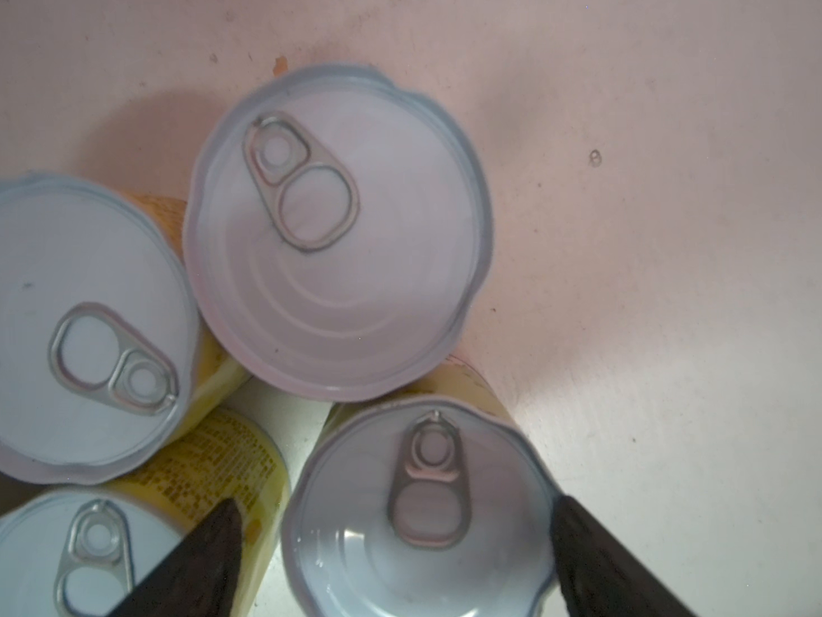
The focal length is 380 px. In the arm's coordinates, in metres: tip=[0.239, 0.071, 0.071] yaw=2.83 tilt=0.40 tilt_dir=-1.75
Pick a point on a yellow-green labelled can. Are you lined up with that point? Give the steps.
Yellow-green labelled can: at (417, 553)
Where the gripper would land: (386, 513)
Gap right in the image ~ 0.008 m
Gap up in the image ~ -0.010 m
Image right, in the arm's axes = (cos(yaw), sin(yaw)) = (cos(2.83), sin(2.83)) = (-0.952, 0.307)
Image up, in the arm's axes = (-sin(yaw), cos(yaw)) = (-0.307, -0.952)
Move = gap right * image right + gap up * image up = 0.008 * (-0.952, 0.307) + (-0.010) * (-0.307, -0.952) = (-0.005, 0.012) m
Goal = tip + move = (0.239, 0.071) + (-0.005, 0.012) = (0.234, 0.083) m
Length of the move = sqrt((-0.005)**2 + 0.012**2) = 0.013 m
Lined up (within 0.02 m)? 0.013 < 0.02, so yes
